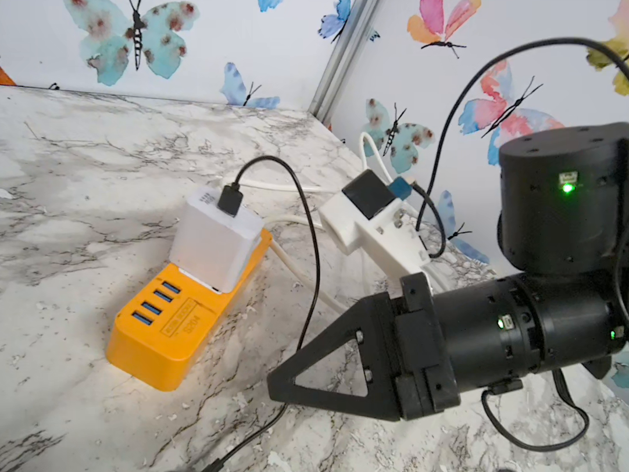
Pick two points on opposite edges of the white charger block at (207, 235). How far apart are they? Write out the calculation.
Actual size ≈ 5.1 cm
Edges: (180, 221), (249, 257)
Size in the image = √((249 - 180)² + (257 - 221)²) = 78 px
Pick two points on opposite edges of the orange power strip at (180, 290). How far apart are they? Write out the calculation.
Actual size ≈ 5.0 cm
Edges: (157, 275), (220, 317)
Size in the image = √((220 - 157)² + (317 - 275)²) = 76 px
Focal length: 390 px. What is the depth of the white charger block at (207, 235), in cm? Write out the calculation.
Distance from the camera = focal length · actual size / size in the image = 390 · 5.1 / 78 = 25.5 cm
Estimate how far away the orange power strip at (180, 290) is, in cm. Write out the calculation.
Distance from the camera = focal length · actual size / size in the image = 390 · 5.0 / 76 = 25.7 cm
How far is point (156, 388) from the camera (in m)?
0.243
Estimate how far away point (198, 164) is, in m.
0.440
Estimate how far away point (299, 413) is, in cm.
28.3
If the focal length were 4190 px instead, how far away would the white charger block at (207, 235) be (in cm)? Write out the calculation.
Distance from the camera = focal length · actual size / size in the image = 4190 · 5.1 / 78 = 274.0 cm
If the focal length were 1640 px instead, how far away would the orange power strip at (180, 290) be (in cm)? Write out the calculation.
Distance from the camera = focal length · actual size / size in the image = 1640 · 5.0 / 76 = 107.9 cm
